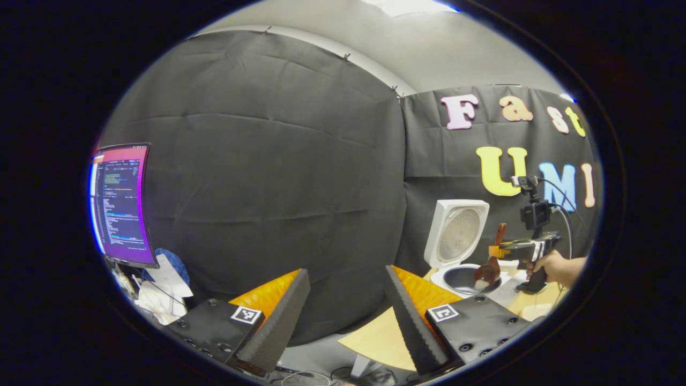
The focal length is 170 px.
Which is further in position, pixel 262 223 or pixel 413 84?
pixel 413 84

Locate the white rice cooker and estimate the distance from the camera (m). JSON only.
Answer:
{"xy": [455, 251], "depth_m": 0.489}

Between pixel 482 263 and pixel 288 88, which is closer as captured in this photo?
pixel 288 88

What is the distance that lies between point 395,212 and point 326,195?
1.854 ft

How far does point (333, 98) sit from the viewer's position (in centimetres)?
77.1

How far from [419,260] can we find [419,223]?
0.30 m

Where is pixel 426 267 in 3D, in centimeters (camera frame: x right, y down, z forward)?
(55.3, 55.5, 97.0)

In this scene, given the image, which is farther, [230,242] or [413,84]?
[413,84]

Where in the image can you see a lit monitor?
[121,204]

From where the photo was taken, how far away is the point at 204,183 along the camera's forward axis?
419mm

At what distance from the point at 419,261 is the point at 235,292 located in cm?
109.0

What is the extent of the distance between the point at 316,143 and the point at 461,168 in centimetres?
87.0

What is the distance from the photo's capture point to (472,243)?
493mm

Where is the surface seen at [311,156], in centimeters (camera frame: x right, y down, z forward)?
(-14.2, -18.6, 69.8)

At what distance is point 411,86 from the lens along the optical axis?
254.3 cm

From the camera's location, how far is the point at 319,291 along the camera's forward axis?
2.399 feet

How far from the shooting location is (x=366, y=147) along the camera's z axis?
0.94 meters

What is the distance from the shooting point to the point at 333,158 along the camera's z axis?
0.78 m

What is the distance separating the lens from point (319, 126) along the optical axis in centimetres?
71.7
